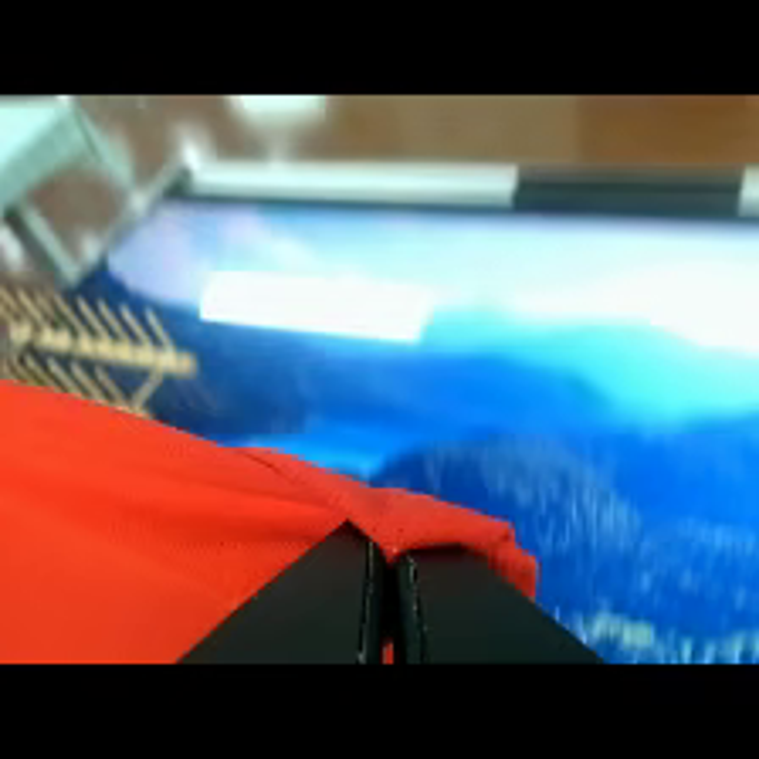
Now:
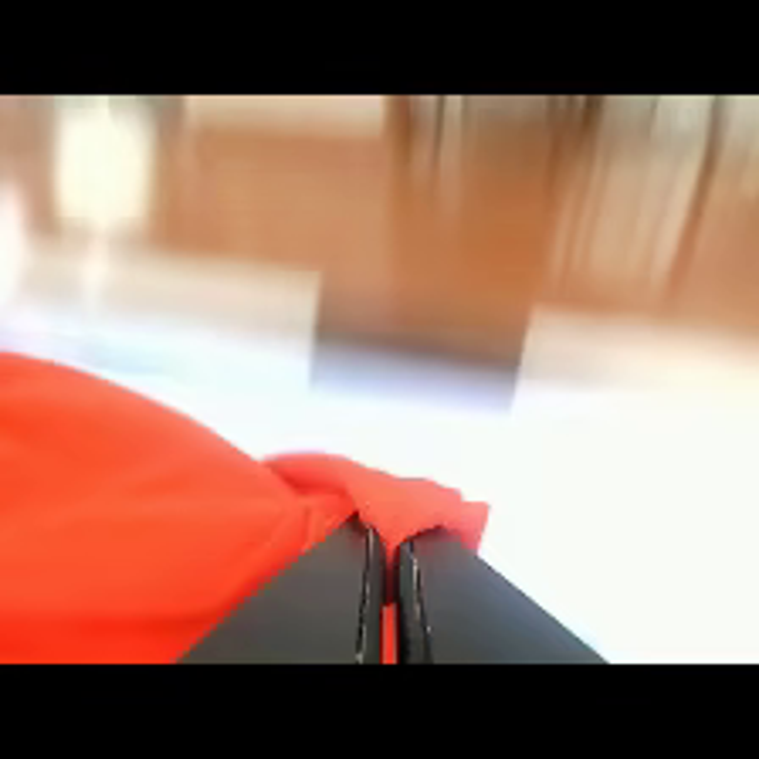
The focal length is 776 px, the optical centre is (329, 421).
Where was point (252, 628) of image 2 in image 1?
on the gripper
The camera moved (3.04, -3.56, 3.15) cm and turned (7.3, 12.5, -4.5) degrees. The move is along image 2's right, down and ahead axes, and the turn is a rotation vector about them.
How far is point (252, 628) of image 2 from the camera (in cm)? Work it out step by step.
Same point in image 1: it moves with the camera, so can't triangulate
Depth by eye ≈ 11.2 cm
